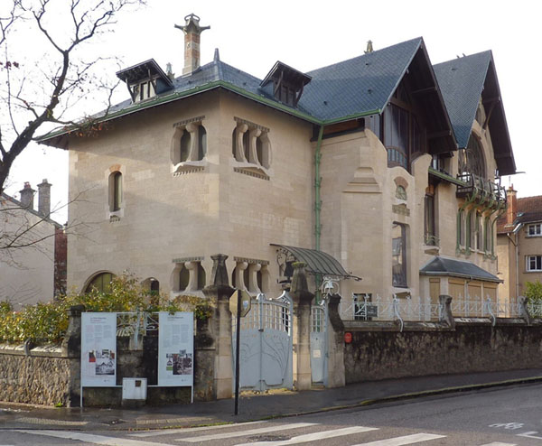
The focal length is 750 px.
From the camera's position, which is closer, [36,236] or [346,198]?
[346,198]

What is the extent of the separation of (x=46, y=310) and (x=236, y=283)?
8708mm

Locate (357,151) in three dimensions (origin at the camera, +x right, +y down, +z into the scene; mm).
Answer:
(3245, -2702, 28141)

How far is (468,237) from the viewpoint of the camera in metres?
37.2

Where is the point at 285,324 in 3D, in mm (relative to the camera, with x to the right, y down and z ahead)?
(358, 2598, 19125)

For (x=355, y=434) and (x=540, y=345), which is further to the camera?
(x=540, y=345)

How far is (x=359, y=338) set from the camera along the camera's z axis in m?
21.0

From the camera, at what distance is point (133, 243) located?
2728cm

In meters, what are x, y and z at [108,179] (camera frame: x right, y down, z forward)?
(-6.20, -1.68, 28.62)

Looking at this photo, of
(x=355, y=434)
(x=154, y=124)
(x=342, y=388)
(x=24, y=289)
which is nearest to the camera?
(x=355, y=434)

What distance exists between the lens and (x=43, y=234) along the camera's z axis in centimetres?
3869

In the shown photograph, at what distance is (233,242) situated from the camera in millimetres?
25172

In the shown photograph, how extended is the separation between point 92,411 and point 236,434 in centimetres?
461

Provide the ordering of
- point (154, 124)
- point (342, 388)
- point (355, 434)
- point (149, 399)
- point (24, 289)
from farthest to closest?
point (24, 289) → point (154, 124) → point (342, 388) → point (149, 399) → point (355, 434)

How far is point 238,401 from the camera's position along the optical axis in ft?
51.5

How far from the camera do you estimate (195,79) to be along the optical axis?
28.3 m

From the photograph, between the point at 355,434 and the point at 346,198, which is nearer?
the point at 355,434

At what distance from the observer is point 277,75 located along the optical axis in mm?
27891

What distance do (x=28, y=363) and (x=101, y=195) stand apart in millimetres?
12098

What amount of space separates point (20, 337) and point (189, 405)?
4.90 meters

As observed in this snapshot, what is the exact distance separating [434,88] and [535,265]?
27.0 m

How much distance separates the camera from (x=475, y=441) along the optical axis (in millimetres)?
11141

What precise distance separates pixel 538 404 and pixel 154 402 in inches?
330
